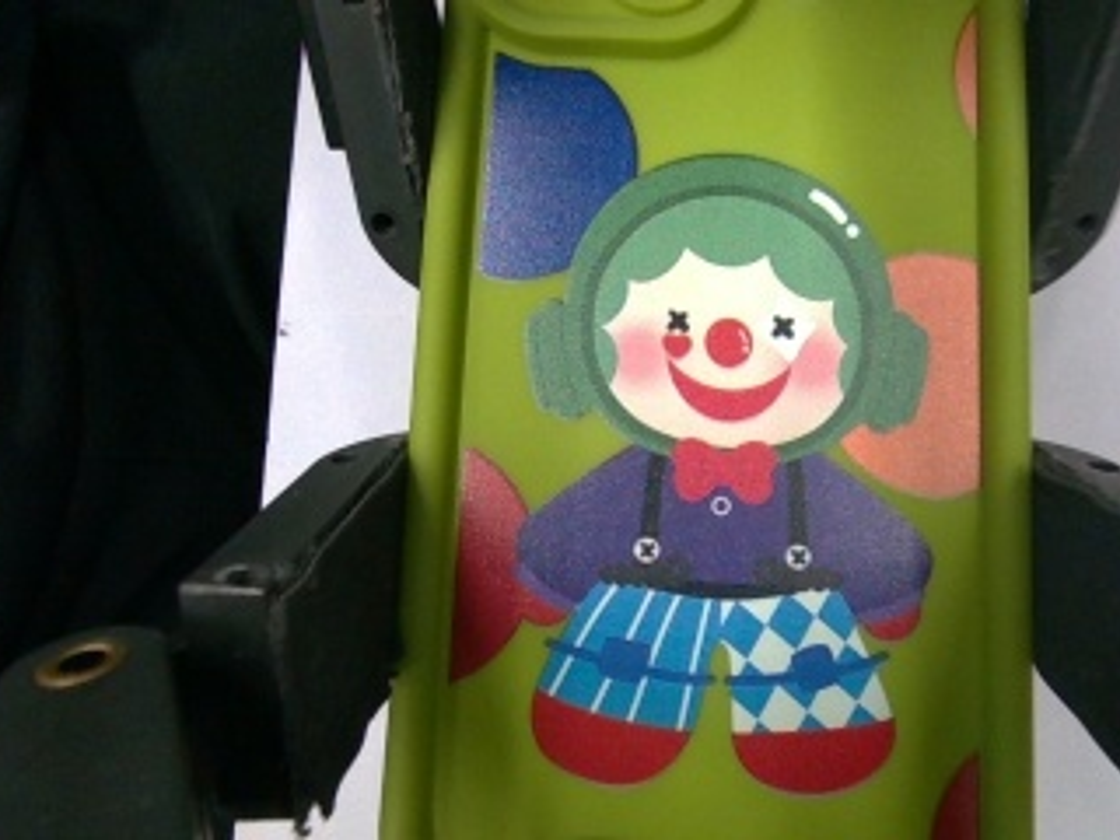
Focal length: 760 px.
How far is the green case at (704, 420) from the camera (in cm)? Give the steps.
Actual size ≈ 6.4 cm
Endpoints: (414, 420), (1027, 420)
Size in the image = 1027 - 414 = 613 px
Distance from the camera = focal length × actual size / size in the image = 760 × 6.4 / 613 = 7.9 cm
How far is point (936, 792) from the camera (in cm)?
7.5
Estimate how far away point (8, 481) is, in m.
0.20
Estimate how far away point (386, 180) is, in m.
0.09
